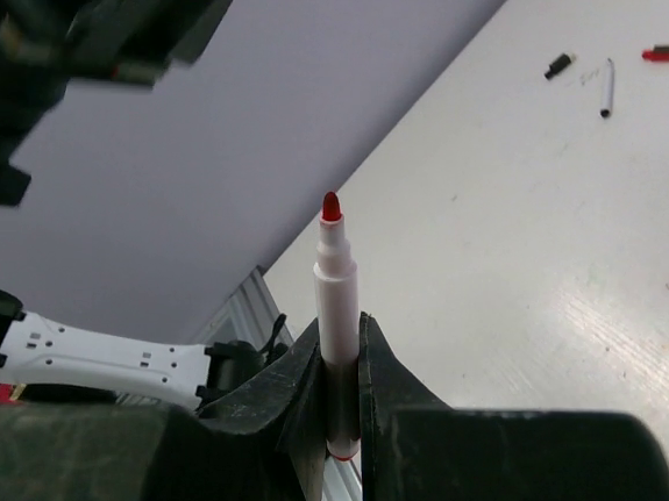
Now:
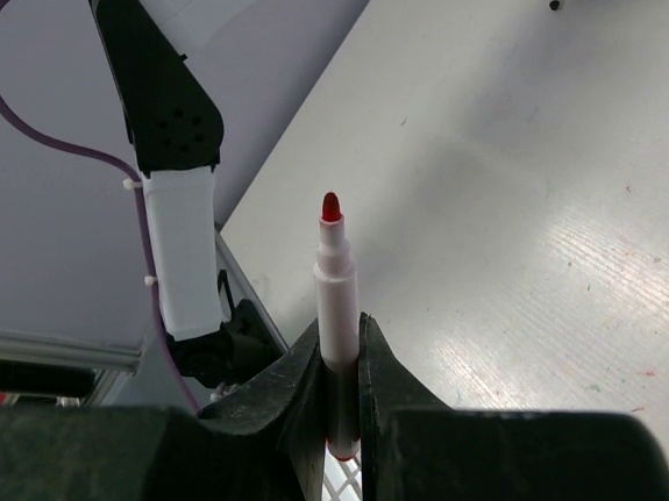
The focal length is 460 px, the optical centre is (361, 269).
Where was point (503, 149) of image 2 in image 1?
[549, 235]
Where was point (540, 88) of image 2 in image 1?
[588, 185]
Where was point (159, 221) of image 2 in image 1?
moved
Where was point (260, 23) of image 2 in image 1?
[332, 95]
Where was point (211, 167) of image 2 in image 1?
moved
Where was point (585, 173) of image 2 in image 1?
[627, 267]
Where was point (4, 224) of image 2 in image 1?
[74, 245]
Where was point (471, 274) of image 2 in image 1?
[510, 348]
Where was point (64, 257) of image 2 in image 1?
[119, 281]
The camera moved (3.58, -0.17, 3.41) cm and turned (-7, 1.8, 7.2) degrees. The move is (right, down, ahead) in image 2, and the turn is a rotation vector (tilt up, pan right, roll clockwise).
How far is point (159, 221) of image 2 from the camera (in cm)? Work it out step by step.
In image 1: it moved, so can't triangulate
Depth ≈ 39.0 cm
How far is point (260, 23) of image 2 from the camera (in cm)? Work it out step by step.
In image 1: (332, 95)
Lens distortion: small
Corrected for the turn = (332, 95) rotated by (7, -1.8, -7.2) degrees = (289, 33)
Shift in x = 289 - 260 = 29 px
Pixels from centre = 289 - 361 = -72 px
Depth = (focal length * move right - pixels from centre * move ahead) / shift = (460 * 3.58 - (-72) * 3.41) / 29 = (1646.8 - (-245.52)) / 29 = 1892.32 / 29 = 65.3 cm
